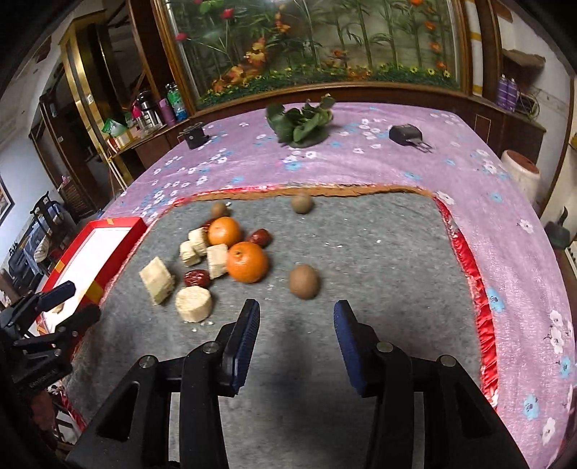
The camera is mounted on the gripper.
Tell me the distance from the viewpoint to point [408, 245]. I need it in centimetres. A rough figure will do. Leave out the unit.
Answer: 18
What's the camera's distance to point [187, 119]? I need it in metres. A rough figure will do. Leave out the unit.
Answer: 1.24
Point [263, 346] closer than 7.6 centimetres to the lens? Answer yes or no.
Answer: No
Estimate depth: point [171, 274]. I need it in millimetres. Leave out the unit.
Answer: 216
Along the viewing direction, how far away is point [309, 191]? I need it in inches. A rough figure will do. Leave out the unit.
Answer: 10
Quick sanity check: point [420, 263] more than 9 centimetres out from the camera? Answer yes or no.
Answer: Yes
